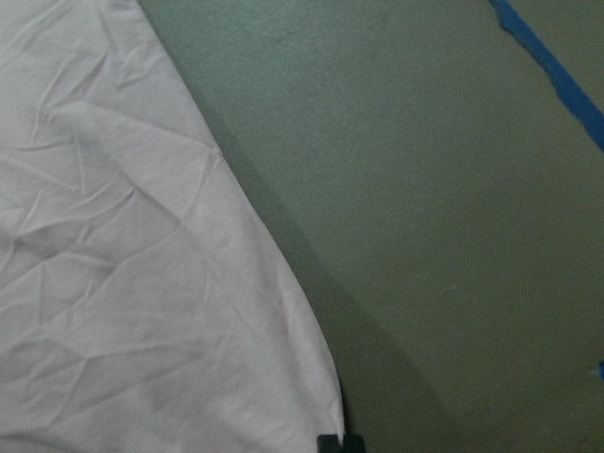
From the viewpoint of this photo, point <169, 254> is 19.5 centimeters away.
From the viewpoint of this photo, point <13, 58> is 22.8 centimeters away.
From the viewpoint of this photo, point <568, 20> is 19.4 centimeters away.
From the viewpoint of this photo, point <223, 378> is 18.0 centimeters away.
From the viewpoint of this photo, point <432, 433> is 16.8 centimeters away.
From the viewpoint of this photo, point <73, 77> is 22.1 centimeters away.
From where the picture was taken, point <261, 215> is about 19.4 centimeters away.
